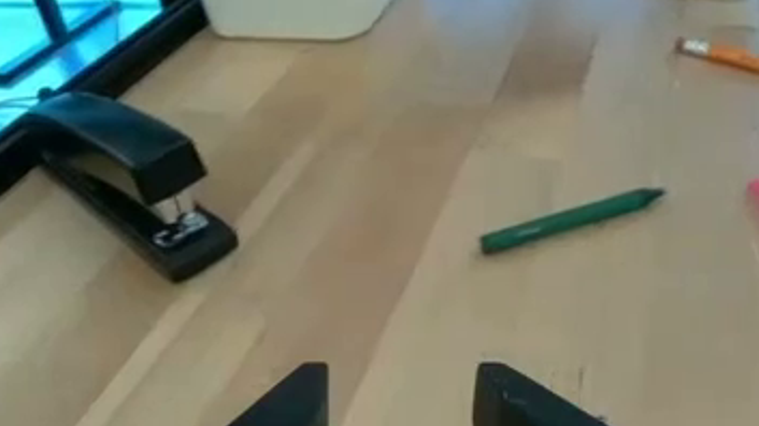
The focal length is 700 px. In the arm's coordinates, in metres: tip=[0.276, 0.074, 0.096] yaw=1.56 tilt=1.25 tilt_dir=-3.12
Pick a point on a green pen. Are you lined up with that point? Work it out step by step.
Green pen: pixel (521, 233)
Where the gripper would land if lowered vertically: below the picture
Offset right in the picture ≈ 0.056 m
Offset up in the picture ≈ 0.172 m
Picture right, in the arm's axes = (cos(yaw), sin(yaw)) = (cos(1.56), sin(1.56)) = (0.011, 1.000)
Picture up, in the arm's axes = (-sin(yaw), cos(yaw)) = (-1.000, 0.011)
Move = offset right * picture right + offset up * picture up = 0.056 * (0.011, 1.000) + 0.172 * (-1.000, 0.011) = (-0.171, 0.058) m
New position = tip + move = (0.276, 0.074) + (-0.171, 0.058) = (0.105, 0.132) m
Length of the move = sqrt((-0.171)^2 + 0.058^2) = 0.181 m
Lined up (within 0.02 m)? 0.181 >= 0.02, so no
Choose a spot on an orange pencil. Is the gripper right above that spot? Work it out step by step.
Orange pencil: pixel (721, 54)
Where the gripper would land if lowered vertically: below the picture
Offset right in the picture ≈ 0.201 m
Offset up in the picture ≈ 0.319 m
Picture right, in the arm's axes = (cos(yaw), sin(yaw)) = (cos(1.56), sin(1.56)) = (0.011, 1.000)
Picture up, in the arm's axes = (-sin(yaw), cos(yaw)) = (-1.000, 0.011)
Move = offset right * picture right + offset up * picture up = 0.201 * (0.011, 1.000) + 0.319 * (-1.000, 0.011) = (-0.317, 0.205) m
New position = tip + move = (0.276, 0.074) + (-0.317, 0.205) = (-0.041, 0.279) m
Length of the move = sqrt((-0.317)^2 + 0.205^2) = 0.378 m
Lined up (within 0.02 m)? 0.378 >= 0.02, so no
